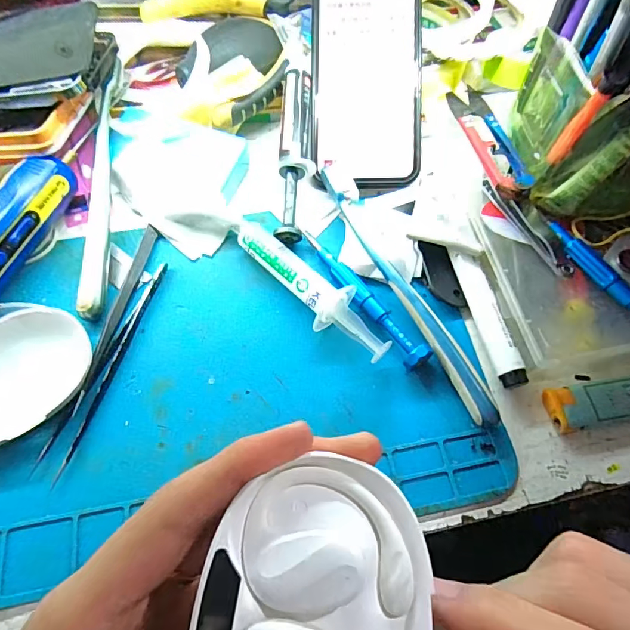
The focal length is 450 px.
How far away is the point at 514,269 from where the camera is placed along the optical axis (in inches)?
10.57

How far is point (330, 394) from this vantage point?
0.803 feet

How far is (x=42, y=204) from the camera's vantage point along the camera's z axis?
0.27 m

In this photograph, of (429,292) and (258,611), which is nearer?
(258,611)

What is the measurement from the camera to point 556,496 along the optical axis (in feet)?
0.73

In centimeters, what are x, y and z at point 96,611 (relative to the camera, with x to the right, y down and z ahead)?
(-6.0, 8.1, 12.2)

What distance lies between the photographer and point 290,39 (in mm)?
315

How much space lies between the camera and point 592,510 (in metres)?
0.47

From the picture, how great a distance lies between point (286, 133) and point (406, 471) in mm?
215

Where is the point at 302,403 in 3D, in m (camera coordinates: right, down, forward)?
(-0.007, 0.048, 0.243)

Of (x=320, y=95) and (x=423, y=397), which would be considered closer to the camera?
(x=423, y=397)

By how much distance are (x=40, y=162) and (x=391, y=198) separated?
0.706 feet

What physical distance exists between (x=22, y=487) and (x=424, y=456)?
20.0 cm

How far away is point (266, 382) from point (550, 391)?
0.501ft

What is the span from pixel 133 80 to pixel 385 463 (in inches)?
12.75

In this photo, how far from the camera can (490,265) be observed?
0.839ft

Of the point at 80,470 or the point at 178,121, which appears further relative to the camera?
the point at 178,121

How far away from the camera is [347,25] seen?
303 mm

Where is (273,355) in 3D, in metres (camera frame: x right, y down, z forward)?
(-0.024, 0.023, 0.254)

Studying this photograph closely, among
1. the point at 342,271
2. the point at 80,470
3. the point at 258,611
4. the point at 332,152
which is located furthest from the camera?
the point at 332,152

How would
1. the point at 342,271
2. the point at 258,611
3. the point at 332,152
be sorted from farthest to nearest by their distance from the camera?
the point at 332,152 → the point at 342,271 → the point at 258,611

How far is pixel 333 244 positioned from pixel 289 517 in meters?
0.19

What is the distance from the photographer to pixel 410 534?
5.20 inches
